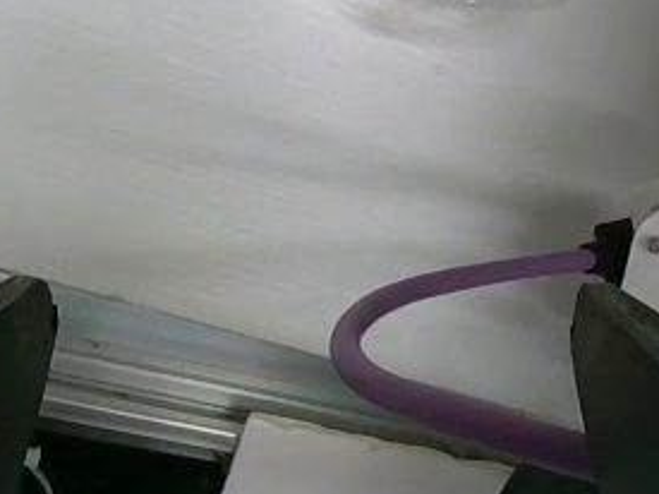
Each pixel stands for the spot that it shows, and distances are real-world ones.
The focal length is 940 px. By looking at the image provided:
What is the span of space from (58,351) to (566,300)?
0.224 meters

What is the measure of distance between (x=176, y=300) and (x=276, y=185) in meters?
0.064

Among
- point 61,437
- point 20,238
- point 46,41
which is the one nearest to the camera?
point 46,41

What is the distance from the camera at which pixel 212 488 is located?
423 millimetres

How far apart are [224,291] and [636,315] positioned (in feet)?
0.920

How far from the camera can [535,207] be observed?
404mm

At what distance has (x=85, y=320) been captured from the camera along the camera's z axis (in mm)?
398

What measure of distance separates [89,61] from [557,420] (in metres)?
0.266

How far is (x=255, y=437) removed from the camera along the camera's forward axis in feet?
1.369

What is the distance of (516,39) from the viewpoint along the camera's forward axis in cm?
37.7

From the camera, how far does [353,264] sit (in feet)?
1.312

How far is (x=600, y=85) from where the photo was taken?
38.9 centimetres

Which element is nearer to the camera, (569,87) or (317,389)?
(569,87)

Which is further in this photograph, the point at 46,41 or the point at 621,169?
the point at 621,169

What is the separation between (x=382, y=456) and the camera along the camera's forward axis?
431 mm

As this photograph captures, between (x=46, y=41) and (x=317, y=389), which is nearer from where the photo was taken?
(x=46, y=41)

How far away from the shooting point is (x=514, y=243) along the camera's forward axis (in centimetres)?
40.8

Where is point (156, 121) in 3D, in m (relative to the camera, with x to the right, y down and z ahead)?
(-0.067, -0.049, 0.365)

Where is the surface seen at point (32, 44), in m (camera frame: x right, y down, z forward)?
(-0.111, -0.076, 0.348)

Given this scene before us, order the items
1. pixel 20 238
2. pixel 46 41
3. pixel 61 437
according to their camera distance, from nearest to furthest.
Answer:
pixel 46 41 → pixel 20 238 → pixel 61 437

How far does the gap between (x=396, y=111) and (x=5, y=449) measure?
26.8cm

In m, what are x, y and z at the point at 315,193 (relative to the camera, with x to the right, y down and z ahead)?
(-0.006, -0.022, 0.385)

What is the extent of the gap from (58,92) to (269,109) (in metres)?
0.081
